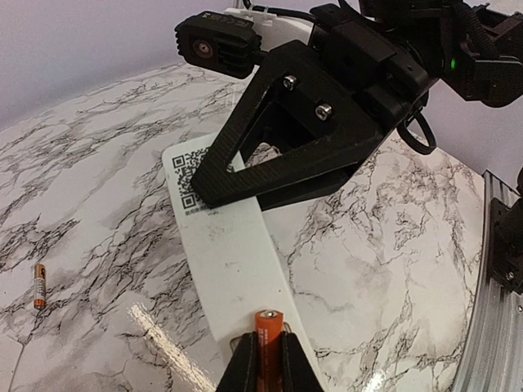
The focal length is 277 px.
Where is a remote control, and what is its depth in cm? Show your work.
Position in the image: (233, 270)
Edges: (196, 290), (278, 258)
Apparent span = sqrt((278 - 196)**2 + (290 - 258)**2) = 88 px
Physical span ~ 3.5 cm
Distance from the camera = focal length * physical span / apparent span = 277 * 3.5 / 88 = 11.0 cm
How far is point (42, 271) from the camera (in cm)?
18.8
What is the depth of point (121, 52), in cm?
47.8
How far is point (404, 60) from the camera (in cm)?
9.8
